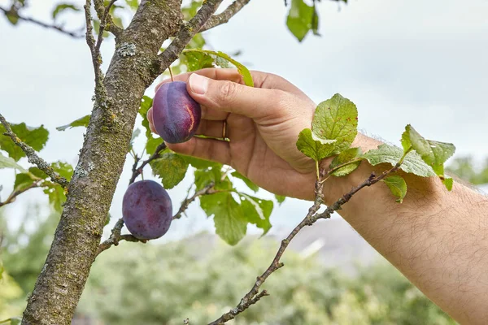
How far off is the small branch at (304, 223) from whoever took this picture? No need to be exact.
56 centimeters.
How far off is the green leaf at (226, 58) from whoever took this picture? No need to be exact.
61 centimeters.
How far off is the purple plum at (176, 113) from whoever took this picture? No need to be exact.
62 centimeters.
How far off is pixel (113, 123) from whoever took this picture? No need to be exact.
55 centimeters.
How far off is pixel (137, 234) from whoever took this picture? No need to be exact.
64 centimeters.
How far off is pixel (291, 129) from whoever took this picture? No need to be exact.
67 centimeters.
Can you tell how far pixel (426, 273) is from the camera? No need to be exact.
70 centimeters.
In the actual world, the small branch at (304, 223) is how far from pixel (426, 273)? No need to be exact.
19 centimeters.
